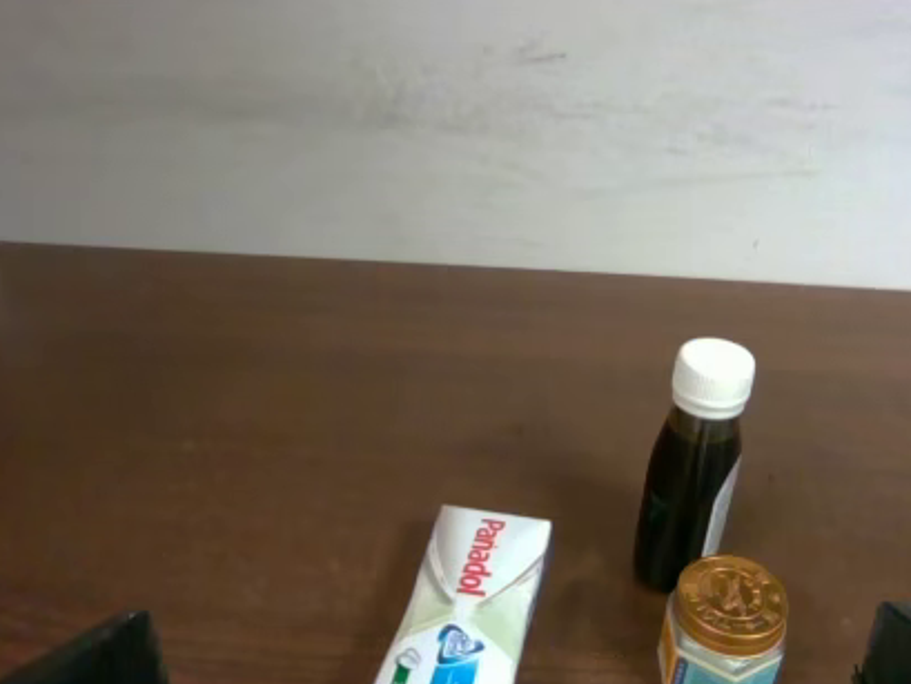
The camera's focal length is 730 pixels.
**Question:** Should the robot shift its gripper right or left to make more space between the gripper and the dark bottle?
A: left
B: right
**Answer:** A

**Question:** Are the robot's fingers to the left of the shiny embossed gold lid?
A: No
B: Yes
**Answer:** B

